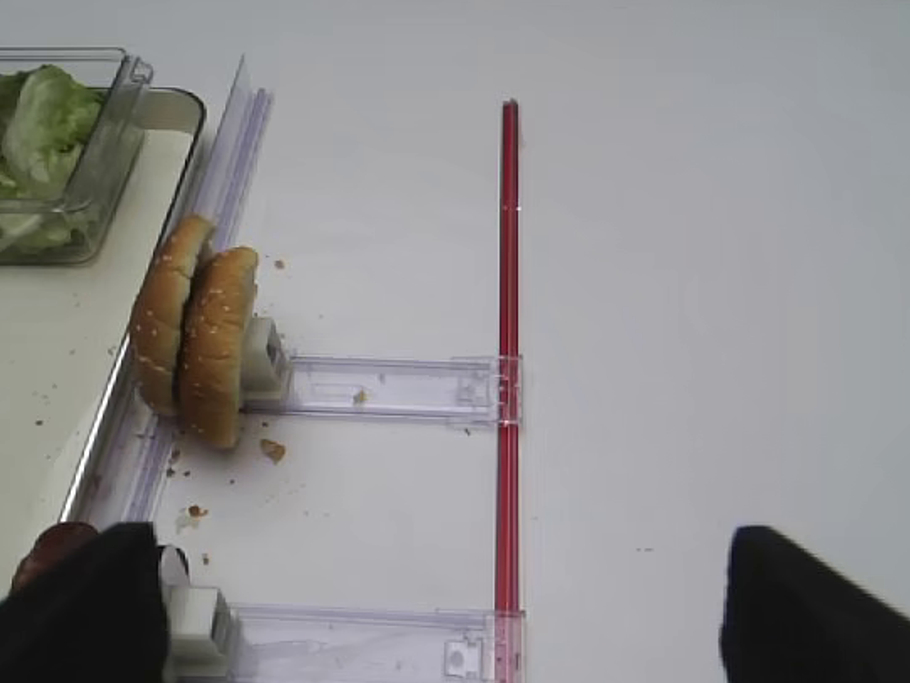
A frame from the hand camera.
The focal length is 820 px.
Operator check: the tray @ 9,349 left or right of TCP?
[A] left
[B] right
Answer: A
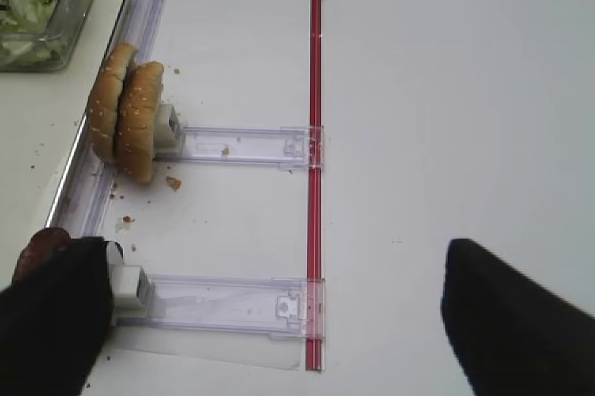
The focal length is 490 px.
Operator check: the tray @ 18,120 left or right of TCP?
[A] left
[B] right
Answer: A
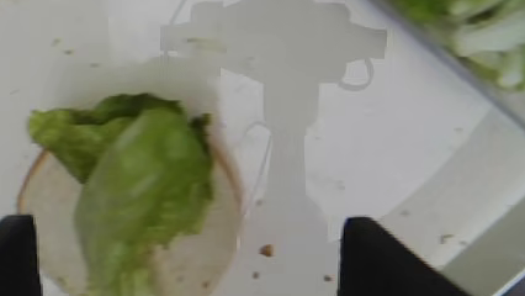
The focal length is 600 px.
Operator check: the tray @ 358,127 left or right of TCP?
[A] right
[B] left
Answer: A
